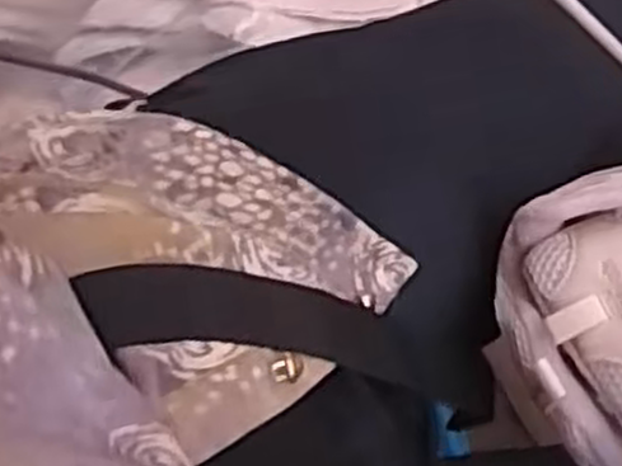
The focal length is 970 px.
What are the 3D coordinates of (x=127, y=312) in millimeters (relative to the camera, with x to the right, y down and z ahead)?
(-50, 22, 314)

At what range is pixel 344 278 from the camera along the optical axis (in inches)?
15.66

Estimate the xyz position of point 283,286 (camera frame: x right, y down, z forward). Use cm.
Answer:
(-0.7, 1.7, 35.0)

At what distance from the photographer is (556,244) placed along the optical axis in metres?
0.37

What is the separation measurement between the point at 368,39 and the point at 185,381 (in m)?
0.18

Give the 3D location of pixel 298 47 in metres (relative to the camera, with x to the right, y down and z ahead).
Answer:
(-0.005, -0.082, 0.435)

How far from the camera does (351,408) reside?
1.105 ft

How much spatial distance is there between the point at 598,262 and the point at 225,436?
0.473ft

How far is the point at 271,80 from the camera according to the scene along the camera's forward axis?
1.408 feet

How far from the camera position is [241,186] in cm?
39.4

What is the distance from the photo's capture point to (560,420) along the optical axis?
1.180 feet

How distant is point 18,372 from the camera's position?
0.24 metres

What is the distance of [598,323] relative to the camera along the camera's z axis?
0.35 meters

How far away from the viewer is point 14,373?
236 millimetres
